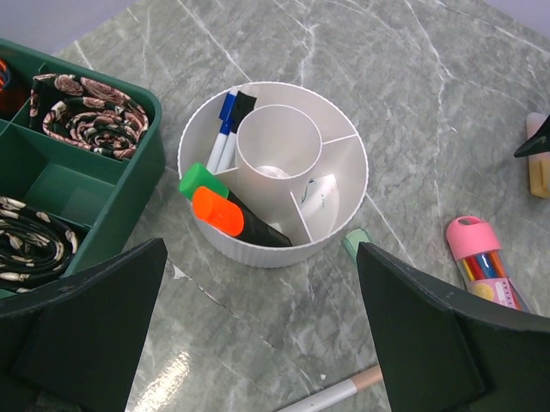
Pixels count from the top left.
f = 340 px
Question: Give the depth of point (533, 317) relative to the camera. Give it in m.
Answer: About 0.072 meters.

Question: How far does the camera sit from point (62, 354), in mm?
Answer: About 78 millimeters.

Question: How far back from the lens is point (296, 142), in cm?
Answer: About 27.2 centimeters.

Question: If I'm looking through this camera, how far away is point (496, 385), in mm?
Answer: About 59 millimeters.

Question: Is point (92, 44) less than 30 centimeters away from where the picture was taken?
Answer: No.

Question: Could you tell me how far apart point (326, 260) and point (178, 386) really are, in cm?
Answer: About 17.3 centimeters.

